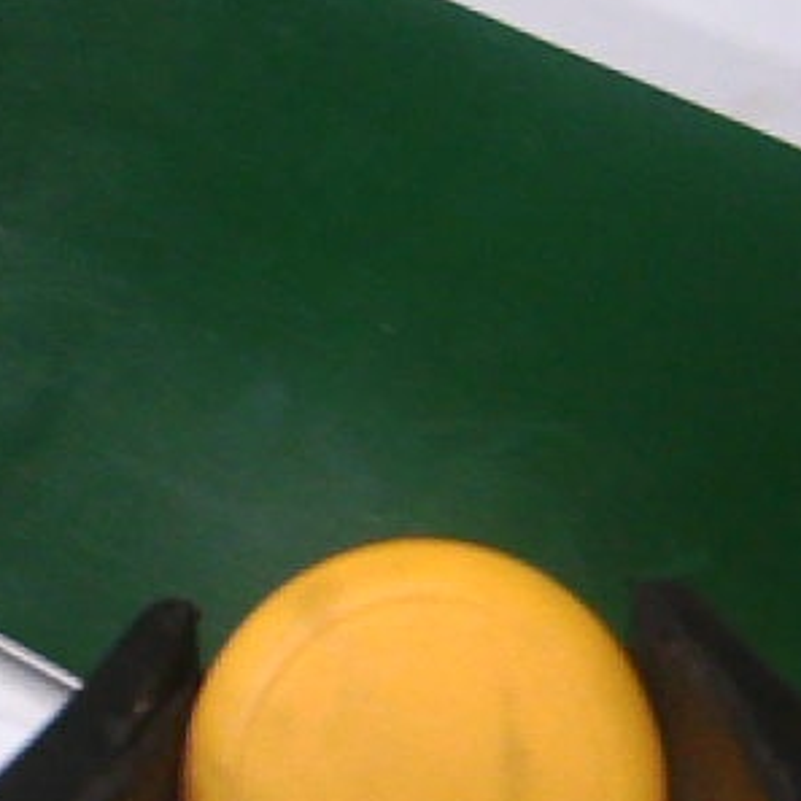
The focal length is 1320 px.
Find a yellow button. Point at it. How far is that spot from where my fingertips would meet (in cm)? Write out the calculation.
Where the fingertips would meet: pixel (430, 697), depth ≈ 11.7 cm
Yellow button: pixel (427, 764), depth ≈ 9.4 cm
Ahead = object depth − fingertip depth = 9.4 − 11.7 = -2.3 cm
Right of the fingertips ≈ 0.0 cm
Down from the fingertips ≈ -0.2 cm
Straight-line distance = √(ahead² + right² + down²) = √((-2.3)² + 0.0² + (-0.2)²) = 2.3 cm
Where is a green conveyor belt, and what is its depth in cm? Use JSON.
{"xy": [84, 244], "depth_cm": 24.5}
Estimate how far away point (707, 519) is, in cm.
22.6
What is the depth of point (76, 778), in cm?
8.4
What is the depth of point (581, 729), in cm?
9.5
